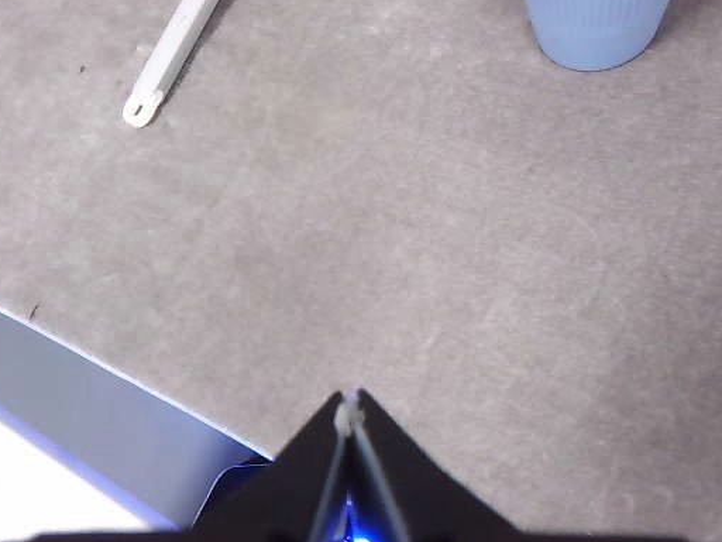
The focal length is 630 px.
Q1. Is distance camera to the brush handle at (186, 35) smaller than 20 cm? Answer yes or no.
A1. no

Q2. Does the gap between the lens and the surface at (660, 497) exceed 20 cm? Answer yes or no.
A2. yes

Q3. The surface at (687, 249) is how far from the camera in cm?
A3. 26.8 cm

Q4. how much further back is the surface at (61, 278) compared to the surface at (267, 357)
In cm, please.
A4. 5.1 cm

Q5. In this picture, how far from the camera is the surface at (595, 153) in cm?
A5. 29.2 cm

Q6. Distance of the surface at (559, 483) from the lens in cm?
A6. 25.5 cm

